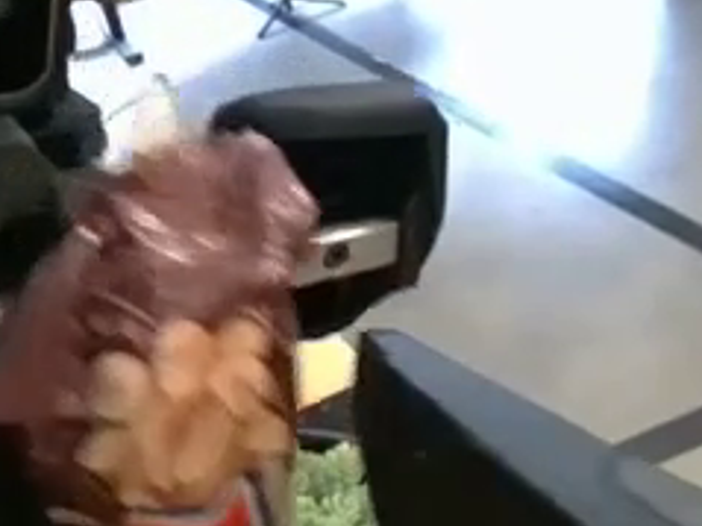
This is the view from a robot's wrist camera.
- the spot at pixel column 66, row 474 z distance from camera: 8 cm
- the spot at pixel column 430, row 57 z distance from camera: 349 cm
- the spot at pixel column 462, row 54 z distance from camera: 345 cm
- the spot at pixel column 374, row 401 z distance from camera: 11 cm
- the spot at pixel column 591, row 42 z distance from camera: 328 cm
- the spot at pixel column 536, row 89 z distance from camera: 308 cm
